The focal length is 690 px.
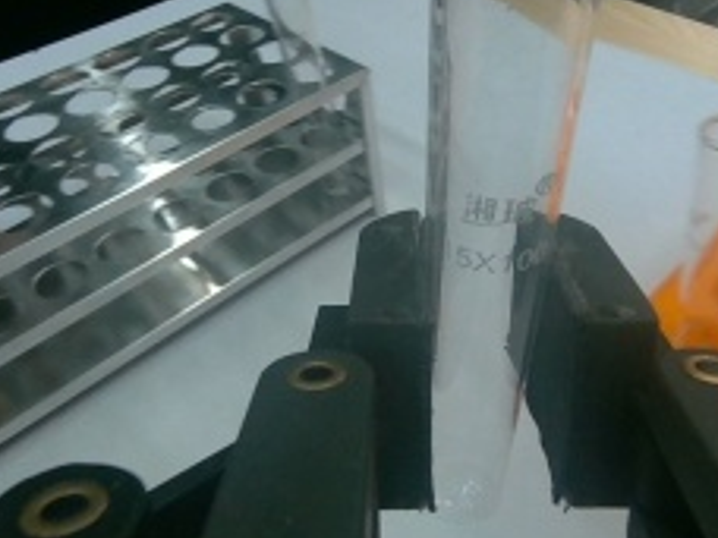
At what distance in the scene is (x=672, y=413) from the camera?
2.61 inches

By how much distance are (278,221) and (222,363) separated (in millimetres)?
64

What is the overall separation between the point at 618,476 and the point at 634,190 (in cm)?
25.7

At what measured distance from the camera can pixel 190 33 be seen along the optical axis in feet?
1.01

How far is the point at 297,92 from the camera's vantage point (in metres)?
0.26

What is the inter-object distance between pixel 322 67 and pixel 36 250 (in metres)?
0.12

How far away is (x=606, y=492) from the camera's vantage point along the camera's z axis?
82mm

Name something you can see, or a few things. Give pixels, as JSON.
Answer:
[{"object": "glass test tube", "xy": [508, 184]}]

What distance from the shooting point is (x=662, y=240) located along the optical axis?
11.19 inches

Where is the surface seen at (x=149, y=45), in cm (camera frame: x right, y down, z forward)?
(-8.9, -9.6, 30.3)

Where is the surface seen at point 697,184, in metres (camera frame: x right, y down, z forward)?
(0.081, -0.020, 0.156)

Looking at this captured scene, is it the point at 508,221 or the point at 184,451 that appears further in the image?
the point at 184,451

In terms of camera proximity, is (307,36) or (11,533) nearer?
(11,533)

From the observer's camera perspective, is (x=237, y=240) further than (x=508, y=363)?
Yes

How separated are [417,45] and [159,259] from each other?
252 millimetres

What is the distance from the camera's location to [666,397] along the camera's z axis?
0.07 m

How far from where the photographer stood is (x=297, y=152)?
283 millimetres

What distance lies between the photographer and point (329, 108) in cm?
29.3
